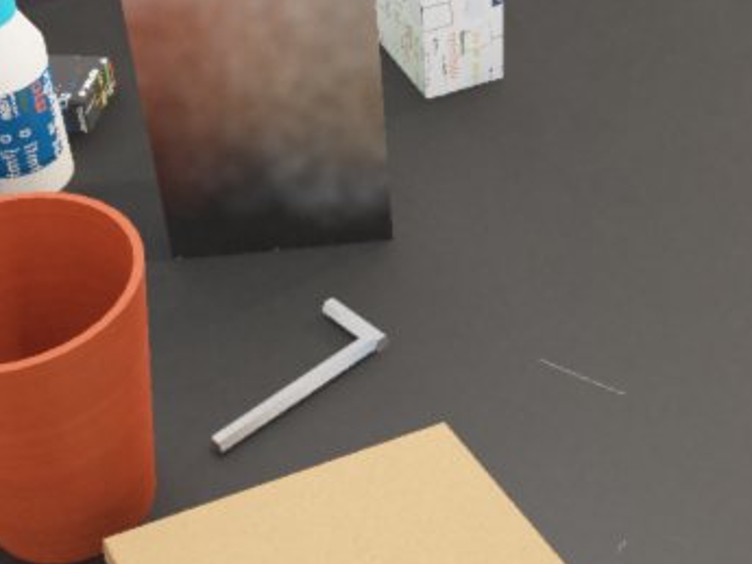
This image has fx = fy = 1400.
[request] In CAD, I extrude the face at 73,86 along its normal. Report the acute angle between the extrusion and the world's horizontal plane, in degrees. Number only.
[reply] 90
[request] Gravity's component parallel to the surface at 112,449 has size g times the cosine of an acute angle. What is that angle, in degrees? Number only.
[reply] 7
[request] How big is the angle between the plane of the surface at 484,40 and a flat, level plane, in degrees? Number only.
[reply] 90
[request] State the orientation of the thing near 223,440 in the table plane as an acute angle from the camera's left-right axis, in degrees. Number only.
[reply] 42
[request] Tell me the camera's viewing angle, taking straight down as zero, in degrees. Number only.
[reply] 49
